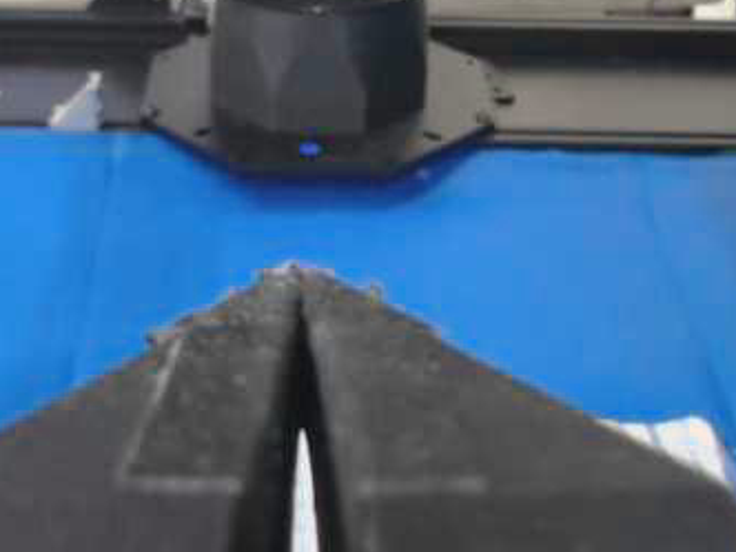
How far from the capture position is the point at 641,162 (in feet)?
2.764

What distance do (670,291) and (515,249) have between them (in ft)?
0.270

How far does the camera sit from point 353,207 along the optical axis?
779 millimetres

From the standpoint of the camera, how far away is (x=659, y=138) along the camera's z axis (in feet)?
2.837

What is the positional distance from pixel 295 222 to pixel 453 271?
9.2cm

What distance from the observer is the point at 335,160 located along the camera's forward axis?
0.795m

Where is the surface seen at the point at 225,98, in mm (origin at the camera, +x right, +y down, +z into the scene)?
(-84, -104, 835)

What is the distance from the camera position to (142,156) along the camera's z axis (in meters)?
0.816

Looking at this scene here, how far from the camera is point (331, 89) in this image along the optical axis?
0.804 meters

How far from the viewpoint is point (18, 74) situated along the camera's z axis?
36.38 inches

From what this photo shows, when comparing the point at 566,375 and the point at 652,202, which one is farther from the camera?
the point at 652,202

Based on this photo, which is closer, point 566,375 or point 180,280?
point 566,375

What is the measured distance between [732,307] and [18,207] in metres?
0.375

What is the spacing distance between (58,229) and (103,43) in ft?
0.846

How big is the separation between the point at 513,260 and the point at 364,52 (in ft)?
0.495

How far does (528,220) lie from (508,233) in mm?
19

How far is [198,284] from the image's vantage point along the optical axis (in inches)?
27.79

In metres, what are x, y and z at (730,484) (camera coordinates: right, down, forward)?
(0.023, 0.013, 0.091)

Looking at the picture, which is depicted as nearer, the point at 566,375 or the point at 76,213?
the point at 566,375

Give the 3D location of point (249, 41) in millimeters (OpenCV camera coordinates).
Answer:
(-67, -132, 800)

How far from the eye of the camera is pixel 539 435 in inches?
4.11
